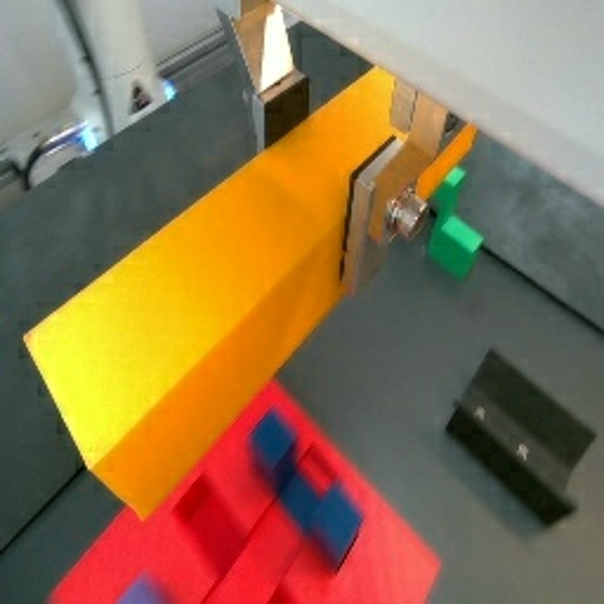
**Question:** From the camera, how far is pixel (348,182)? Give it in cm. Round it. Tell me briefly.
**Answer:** The scene depth at pixel (348,182) is 14 cm.

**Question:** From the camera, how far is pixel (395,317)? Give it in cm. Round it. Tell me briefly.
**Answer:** The scene depth at pixel (395,317) is 50 cm.

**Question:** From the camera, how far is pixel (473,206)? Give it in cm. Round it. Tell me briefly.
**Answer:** The scene depth at pixel (473,206) is 56 cm.

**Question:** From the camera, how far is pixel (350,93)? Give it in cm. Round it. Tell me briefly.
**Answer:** The scene depth at pixel (350,93) is 17 cm.

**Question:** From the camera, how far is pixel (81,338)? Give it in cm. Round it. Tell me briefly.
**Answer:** The scene depth at pixel (81,338) is 10 cm.

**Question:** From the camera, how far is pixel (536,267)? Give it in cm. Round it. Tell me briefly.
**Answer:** The scene depth at pixel (536,267) is 52 cm.

